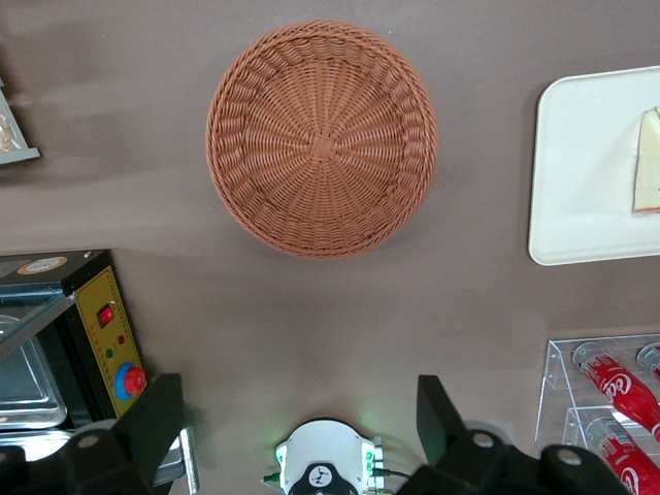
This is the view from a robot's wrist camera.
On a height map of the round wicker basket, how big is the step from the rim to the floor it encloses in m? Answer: 0.045
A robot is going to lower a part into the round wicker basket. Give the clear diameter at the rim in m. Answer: 0.273
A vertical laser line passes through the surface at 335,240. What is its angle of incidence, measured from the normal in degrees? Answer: 53
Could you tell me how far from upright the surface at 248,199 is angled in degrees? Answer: 34
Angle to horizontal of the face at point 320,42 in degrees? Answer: 63
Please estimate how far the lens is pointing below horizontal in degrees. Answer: 69
